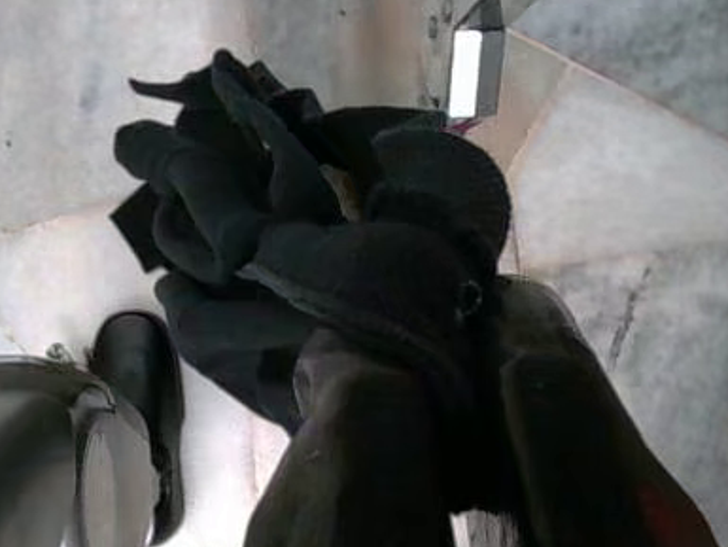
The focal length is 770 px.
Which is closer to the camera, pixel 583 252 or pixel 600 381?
pixel 600 381

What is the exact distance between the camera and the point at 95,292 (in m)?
0.634

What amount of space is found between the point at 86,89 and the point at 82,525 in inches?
16.76

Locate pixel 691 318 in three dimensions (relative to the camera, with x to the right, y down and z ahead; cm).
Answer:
(29.8, 4.3, 71.7)

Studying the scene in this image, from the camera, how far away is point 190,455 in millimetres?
651

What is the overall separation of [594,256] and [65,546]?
0.535 m

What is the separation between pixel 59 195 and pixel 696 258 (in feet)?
1.846

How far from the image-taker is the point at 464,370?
0.076 metres

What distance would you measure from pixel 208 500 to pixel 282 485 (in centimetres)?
63.2

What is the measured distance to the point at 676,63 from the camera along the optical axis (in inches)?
27.71

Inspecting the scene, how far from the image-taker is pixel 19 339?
24.63 inches

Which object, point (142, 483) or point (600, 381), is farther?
point (142, 483)

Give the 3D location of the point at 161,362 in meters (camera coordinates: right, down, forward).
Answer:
(-0.167, 0.073, 0.620)

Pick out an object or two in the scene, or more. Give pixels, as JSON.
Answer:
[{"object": "bunched black cloth", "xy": [318, 241]}]

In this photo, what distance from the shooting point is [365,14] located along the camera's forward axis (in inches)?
25.79

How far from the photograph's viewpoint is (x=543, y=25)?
26.92 inches

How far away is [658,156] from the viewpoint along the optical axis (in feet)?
2.314

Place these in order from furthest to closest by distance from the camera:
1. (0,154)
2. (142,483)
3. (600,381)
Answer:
(0,154), (142,483), (600,381)
